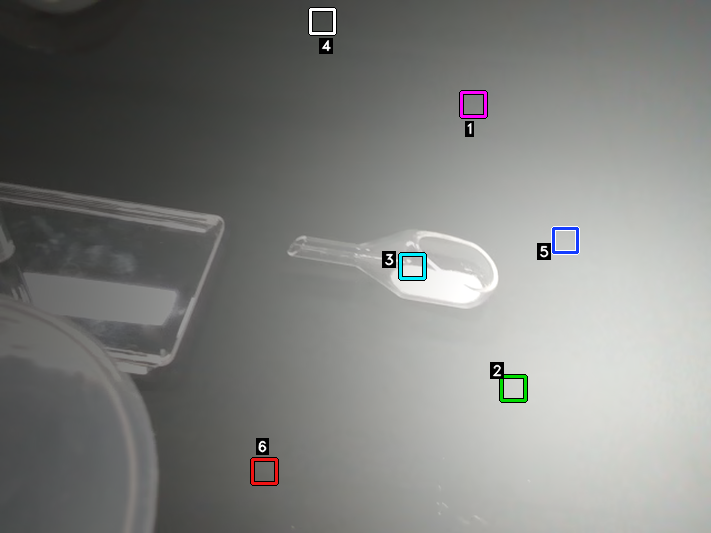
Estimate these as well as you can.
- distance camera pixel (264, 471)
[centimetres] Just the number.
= 27.7
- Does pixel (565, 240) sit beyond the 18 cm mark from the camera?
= Yes.
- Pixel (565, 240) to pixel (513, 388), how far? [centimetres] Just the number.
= 11.2
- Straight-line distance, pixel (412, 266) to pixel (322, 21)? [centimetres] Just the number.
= 27.1
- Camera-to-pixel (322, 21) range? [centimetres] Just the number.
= 52.3
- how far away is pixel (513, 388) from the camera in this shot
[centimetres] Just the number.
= 31.6
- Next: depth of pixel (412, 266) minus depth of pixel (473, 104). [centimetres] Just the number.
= -13.3
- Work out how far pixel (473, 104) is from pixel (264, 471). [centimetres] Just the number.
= 29.9
